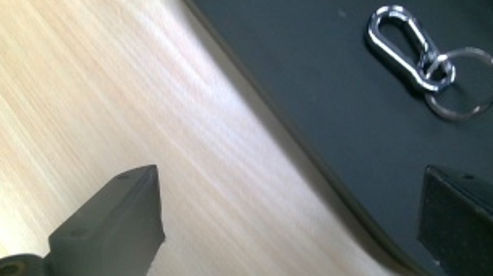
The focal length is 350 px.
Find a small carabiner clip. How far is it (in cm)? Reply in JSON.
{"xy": [395, 13], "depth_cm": 17.1}
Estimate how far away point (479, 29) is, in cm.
16.9
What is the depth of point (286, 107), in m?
0.168
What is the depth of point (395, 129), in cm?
16.4
